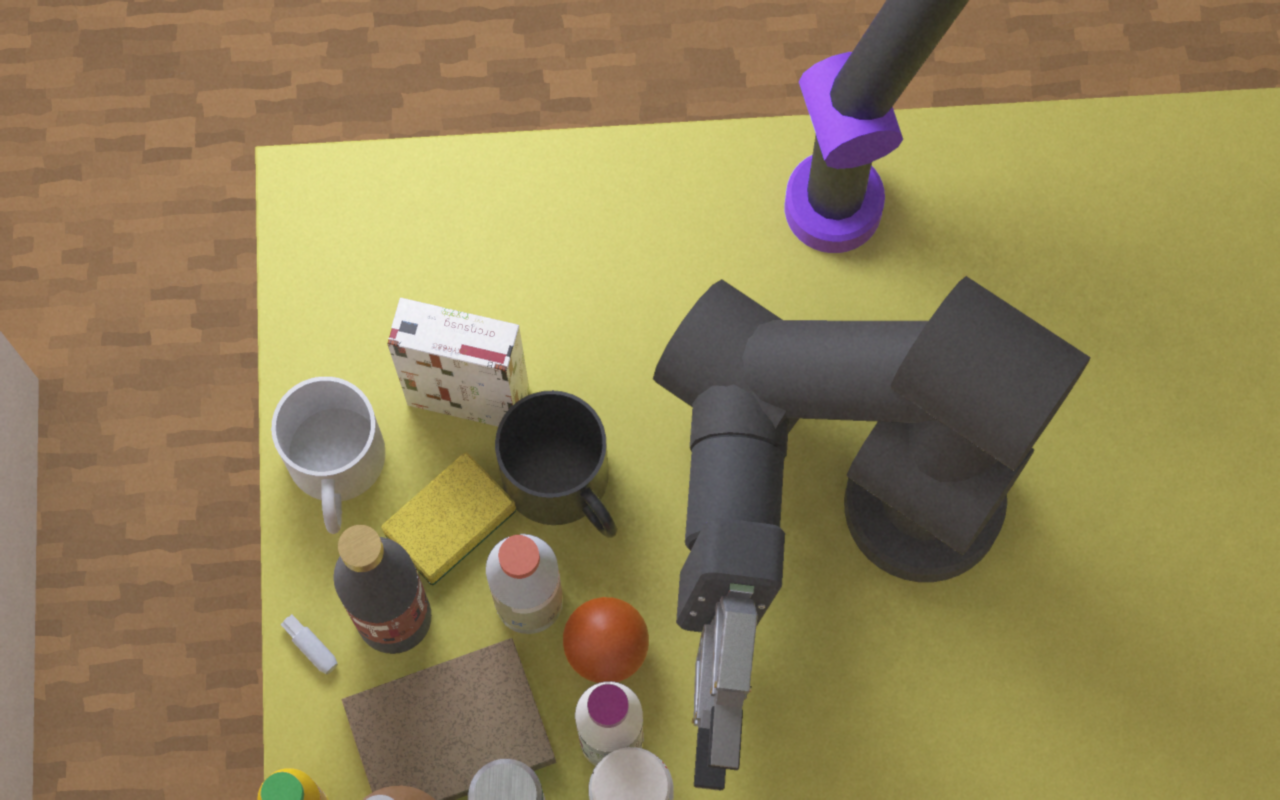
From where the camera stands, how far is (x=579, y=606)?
1.877 m

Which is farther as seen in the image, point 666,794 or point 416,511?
point 416,511

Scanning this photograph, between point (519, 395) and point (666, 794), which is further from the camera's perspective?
point (519, 395)

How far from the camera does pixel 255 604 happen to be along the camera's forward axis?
254.0 cm

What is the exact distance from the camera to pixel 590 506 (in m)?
1.869

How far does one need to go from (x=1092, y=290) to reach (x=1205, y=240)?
10.5 cm

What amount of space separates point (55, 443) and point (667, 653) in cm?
95.4

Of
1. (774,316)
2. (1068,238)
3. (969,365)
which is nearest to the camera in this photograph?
(969,365)

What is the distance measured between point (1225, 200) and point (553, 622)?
2.159ft

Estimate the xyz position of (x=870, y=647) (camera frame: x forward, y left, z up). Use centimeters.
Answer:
(190.8, -18.1, -19.4)

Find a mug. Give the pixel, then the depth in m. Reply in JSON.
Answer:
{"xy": [329, 442], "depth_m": 1.957}

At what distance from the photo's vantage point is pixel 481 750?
73.36 inches

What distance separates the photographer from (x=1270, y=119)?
2.039 m

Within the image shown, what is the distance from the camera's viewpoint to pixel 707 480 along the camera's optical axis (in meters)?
1.809

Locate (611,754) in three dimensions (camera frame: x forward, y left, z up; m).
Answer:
(1.771, 0.021, -0.258)

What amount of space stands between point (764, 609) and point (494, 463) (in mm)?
284

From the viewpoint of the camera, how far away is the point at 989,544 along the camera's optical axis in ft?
6.228

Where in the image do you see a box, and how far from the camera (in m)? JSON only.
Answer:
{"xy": [457, 362], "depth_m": 1.822}

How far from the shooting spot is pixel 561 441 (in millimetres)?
1955
